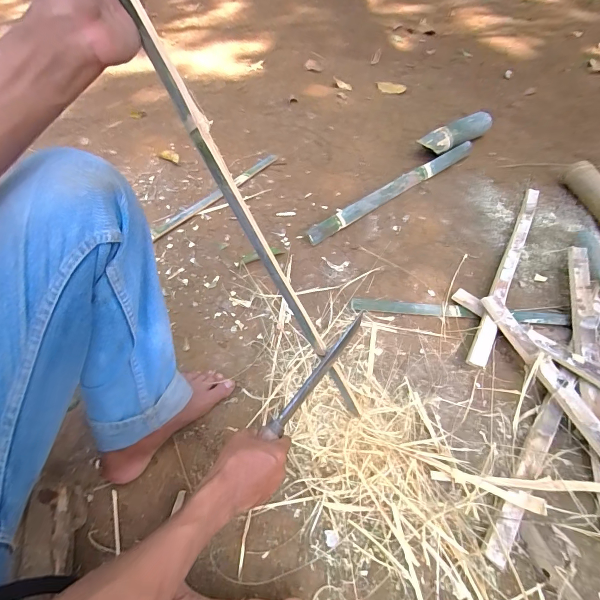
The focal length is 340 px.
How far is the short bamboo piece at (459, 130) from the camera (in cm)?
112.6
